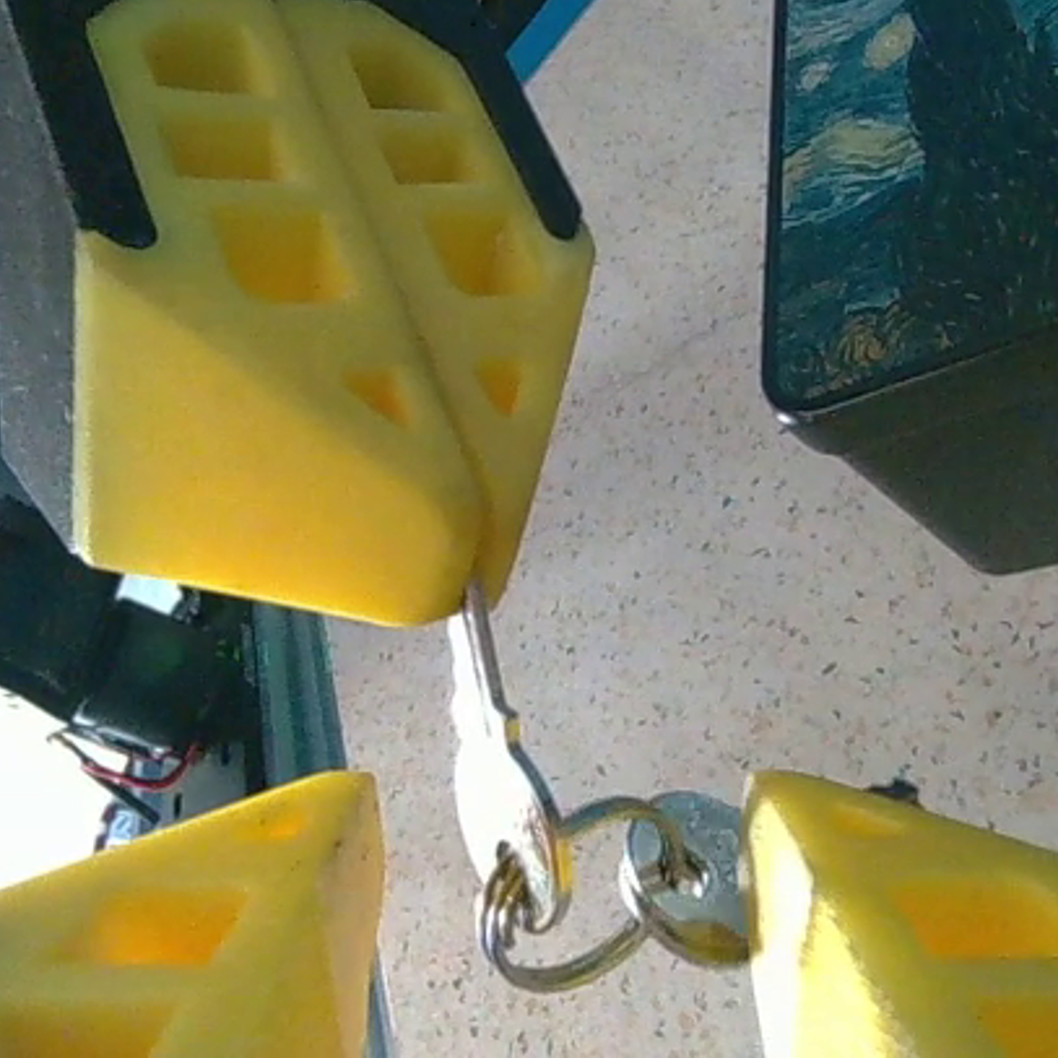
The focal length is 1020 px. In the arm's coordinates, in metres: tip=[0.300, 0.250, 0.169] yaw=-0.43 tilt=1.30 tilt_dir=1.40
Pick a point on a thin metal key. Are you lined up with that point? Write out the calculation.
Thin metal key: pixel (508, 812)
Going straight down, the gripper lands at: (559, 822)
Offset right in the image: about -0.004 m
Offset up in the image: about 0.001 m
Image right, in the arm's axes = (cos(yaw), sin(yaw)) = (cos(-0.43), sin(-0.43)) = (0.909, -0.417)
Image up, in the arm's axes = (-sin(yaw), cos(yaw)) = (0.417, 0.909)
Move = offset right * image right + offset up * image up = -0.004 * (0.909, -0.417) + 0.001 * (0.417, 0.909) = (-0.003, 0.003) m
New position = tip + move = (0.300, 0.250) + (-0.003, 0.003) = (0.297, 0.253) m
Distance to move = sqrt((-0.003)^2 + 0.003^2) = 0.004 m
Lined up (within 0.02 m)? 0.004 < 0.02, so yes
